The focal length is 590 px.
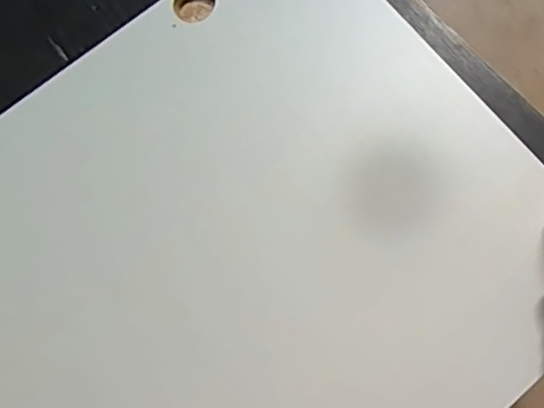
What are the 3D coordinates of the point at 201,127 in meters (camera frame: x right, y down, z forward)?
(-0.057, -0.070, 0.533)

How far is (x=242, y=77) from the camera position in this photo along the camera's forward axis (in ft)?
1.683

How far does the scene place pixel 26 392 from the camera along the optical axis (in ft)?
1.749

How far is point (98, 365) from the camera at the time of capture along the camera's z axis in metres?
0.540

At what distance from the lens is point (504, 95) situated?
0.433 m

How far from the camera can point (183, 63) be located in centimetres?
50.7

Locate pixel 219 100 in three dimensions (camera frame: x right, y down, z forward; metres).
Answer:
(-0.041, -0.091, 0.521)

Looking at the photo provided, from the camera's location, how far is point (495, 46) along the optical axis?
123.3 cm

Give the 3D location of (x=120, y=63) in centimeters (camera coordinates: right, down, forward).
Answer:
(-11.9, -11.8, 50.7)

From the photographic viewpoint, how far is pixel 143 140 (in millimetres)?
535

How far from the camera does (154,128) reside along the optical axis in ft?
1.740

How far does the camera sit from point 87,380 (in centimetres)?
53.8
